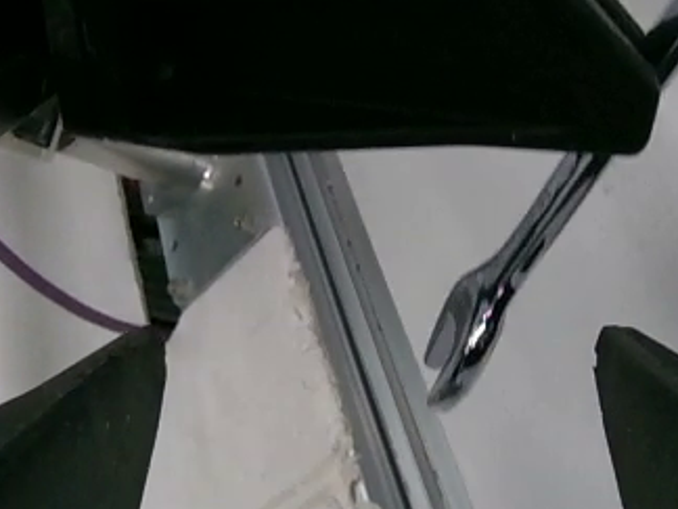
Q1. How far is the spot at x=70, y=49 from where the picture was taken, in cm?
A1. Roughly 11.0 cm from the viewpoint.

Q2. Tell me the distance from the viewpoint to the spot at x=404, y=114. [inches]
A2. The depth is 4.8 in.

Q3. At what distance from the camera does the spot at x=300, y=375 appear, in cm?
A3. It's 38.2 cm away.

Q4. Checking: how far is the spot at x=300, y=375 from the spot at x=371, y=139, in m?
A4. I get 0.268 m.

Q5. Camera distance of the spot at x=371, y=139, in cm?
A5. It's roughly 12.5 cm from the lens.

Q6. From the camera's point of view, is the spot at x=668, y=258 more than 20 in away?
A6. No

